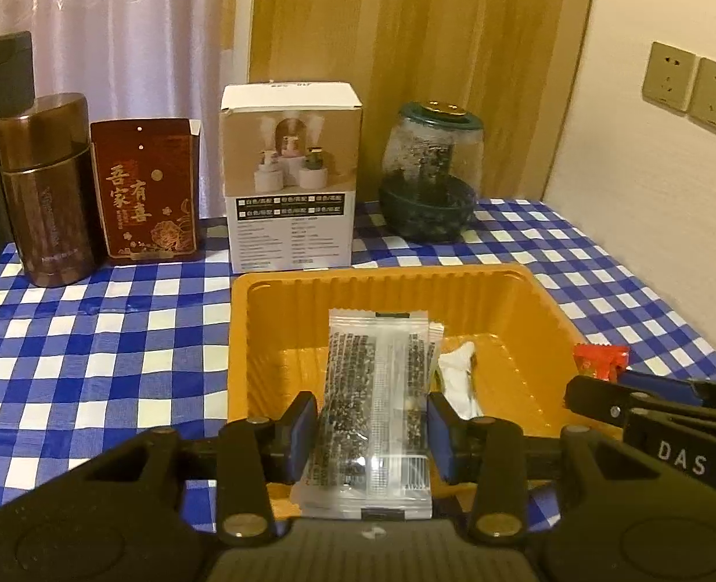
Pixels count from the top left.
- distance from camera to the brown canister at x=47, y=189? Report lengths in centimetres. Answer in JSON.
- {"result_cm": 34.8}
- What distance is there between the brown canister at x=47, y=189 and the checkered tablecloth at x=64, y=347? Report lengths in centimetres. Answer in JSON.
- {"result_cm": 16.0}
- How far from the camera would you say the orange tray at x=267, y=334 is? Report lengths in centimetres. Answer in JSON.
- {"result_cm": 36.3}
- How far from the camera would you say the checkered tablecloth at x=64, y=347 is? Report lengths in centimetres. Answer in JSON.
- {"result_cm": 33.7}
